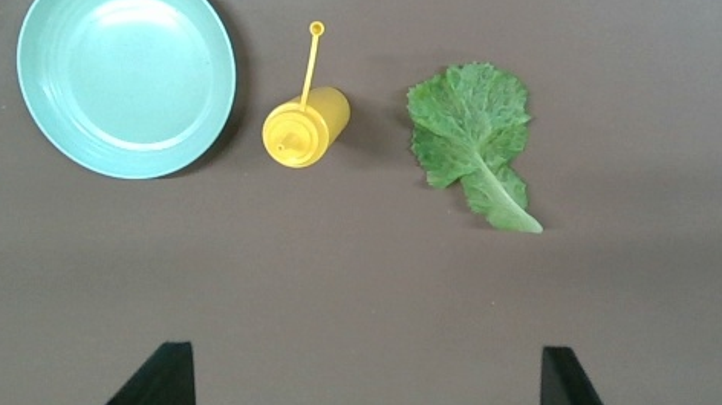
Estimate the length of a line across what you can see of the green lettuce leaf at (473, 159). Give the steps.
Physical size ≈ 13.9 cm
Opposite edges: (463, 64), (479, 213)
Size in pixels = √((479 - 463)² + (213 - 64)²) = 150 px
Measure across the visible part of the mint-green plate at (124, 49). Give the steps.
Physical size ≈ 19.8 cm
Opposite edges: (17, 68), (234, 68)
Size in pixels = 234 - 17 = 217 px
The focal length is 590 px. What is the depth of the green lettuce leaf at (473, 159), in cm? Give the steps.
Depth = focal length × physical size / size in pixels = 590 × 13.9 / 150 = 54.7 cm
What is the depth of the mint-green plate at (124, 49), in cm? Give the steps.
Depth = focal length × physical size / size in pixels = 590 × 19.8 / 217 = 53.8 cm
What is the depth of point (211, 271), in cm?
59.1
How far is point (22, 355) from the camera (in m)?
0.61
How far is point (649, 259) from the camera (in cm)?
58.3
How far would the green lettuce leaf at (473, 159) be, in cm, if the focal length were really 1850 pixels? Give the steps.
Depth = focal length × physical size / size in pixels = 1850 × 13.9 / 150 = 171.4 cm
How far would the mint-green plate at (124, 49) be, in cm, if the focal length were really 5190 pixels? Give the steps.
Depth = focal length × physical size / size in pixels = 5190 × 19.8 / 217 = 473.6 cm
